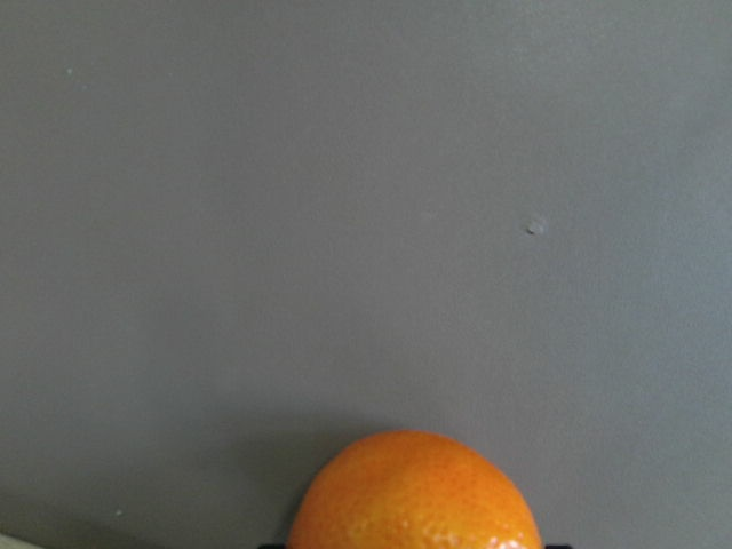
From the look of it, point (309,79) is 17 cm from the camera.
The camera sees point (253,469) at a depth of 18 cm.
Point (97,439) lies at roughly 18 cm from the camera.
Depth-wise, point (209,185) exceeds point (316,486) by 3 cm.
In the real scene, point (209,185) and point (253,469) are separated by 10 cm, point to point.
distance from point (219,143) to point (316,486) is roughly 11 cm
A string stretched from point (309,79) to point (81,420) would measure 14 cm.
